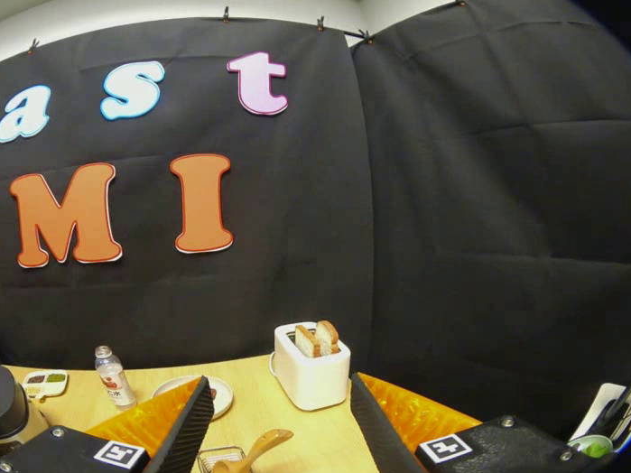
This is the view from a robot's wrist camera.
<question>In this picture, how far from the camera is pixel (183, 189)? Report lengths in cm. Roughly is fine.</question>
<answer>I'd say 73 centimeters.</answer>
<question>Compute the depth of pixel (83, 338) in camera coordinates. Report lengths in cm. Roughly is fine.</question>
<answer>I'd say 61 centimeters.</answer>
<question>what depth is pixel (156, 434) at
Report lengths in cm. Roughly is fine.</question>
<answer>It's roughly 7 centimeters from the lens.</answer>
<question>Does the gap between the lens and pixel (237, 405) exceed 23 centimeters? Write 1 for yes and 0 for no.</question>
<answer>1</answer>
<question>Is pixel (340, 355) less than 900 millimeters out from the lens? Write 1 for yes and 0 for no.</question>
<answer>1</answer>
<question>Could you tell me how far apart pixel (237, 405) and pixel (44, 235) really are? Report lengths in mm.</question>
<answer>It's about 736 millimeters.</answer>
